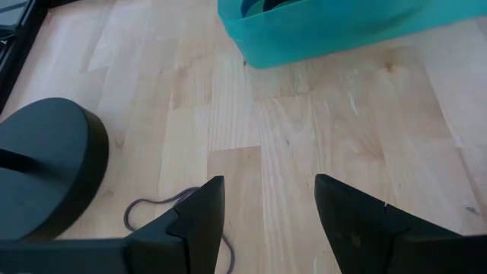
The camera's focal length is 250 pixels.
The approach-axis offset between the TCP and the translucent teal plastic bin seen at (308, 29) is 11.7 cm.
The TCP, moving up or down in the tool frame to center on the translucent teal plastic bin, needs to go 7.1 cm up.
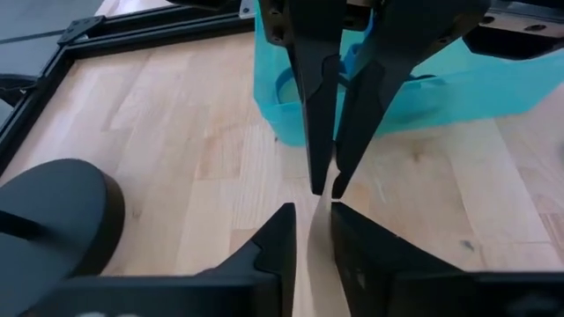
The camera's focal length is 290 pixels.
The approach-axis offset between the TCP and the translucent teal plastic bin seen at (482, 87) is 12.6 cm.
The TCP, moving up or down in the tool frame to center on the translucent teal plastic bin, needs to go 3.5 cm up.
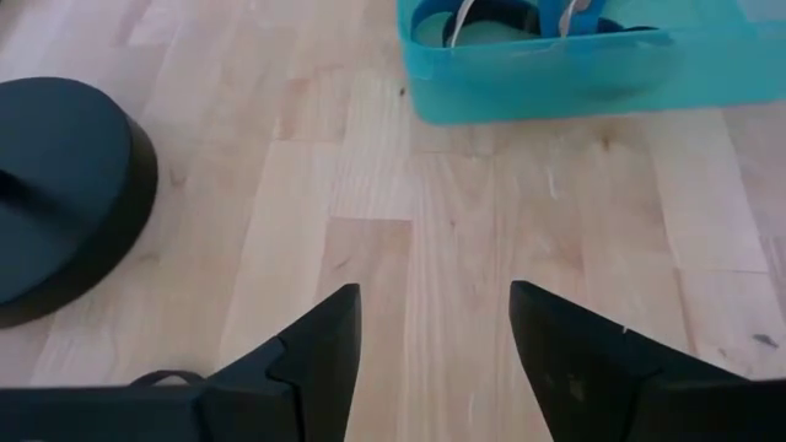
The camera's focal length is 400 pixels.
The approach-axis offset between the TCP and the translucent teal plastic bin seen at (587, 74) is 13.8 cm.
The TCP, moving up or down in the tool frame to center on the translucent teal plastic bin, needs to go 5.9 cm up.
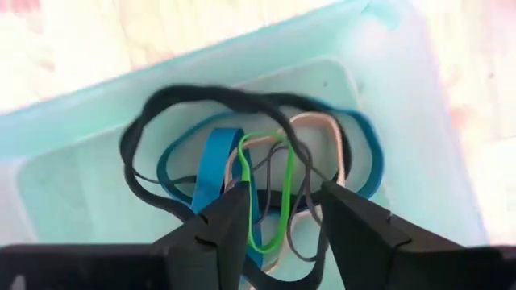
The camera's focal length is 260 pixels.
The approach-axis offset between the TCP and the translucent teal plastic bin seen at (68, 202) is 5.1 cm.
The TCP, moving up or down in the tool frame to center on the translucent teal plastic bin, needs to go 3.9 cm down.
